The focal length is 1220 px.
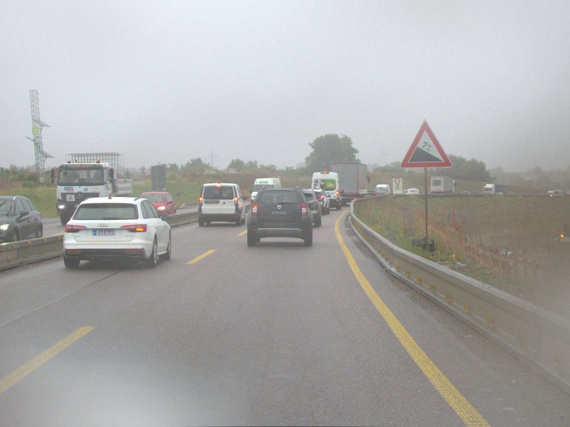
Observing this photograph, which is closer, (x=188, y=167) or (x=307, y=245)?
(x=188, y=167)

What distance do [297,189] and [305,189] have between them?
181mm

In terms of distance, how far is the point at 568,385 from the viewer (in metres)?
9.29

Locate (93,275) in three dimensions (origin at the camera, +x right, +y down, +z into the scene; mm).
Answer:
(-3493, 1123, 22239)

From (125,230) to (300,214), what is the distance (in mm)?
10374

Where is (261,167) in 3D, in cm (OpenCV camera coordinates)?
(-64, -124, 3269)

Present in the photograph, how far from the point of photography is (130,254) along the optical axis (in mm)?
22674

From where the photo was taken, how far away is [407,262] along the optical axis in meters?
22.2

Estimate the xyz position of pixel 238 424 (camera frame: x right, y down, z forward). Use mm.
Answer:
(-308, 1385, 8075)

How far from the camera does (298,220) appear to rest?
32587 mm

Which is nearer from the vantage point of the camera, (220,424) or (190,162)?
(220,424)

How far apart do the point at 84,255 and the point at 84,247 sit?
0.15m

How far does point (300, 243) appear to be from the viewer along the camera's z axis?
27.0m

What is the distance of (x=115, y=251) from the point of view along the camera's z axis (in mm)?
22695

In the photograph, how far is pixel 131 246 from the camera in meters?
22.7

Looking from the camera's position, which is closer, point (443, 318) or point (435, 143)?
point (443, 318)

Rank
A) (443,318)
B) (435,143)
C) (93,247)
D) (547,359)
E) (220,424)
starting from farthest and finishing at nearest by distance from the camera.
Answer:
1. (435,143)
2. (93,247)
3. (443,318)
4. (547,359)
5. (220,424)

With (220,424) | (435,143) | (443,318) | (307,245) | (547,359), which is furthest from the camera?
(307,245)

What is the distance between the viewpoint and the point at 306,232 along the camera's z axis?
3269 centimetres

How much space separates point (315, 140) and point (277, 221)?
6070mm

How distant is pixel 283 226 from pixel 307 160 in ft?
19.5

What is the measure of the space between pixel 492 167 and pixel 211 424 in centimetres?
1956

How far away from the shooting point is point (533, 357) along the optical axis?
10726mm
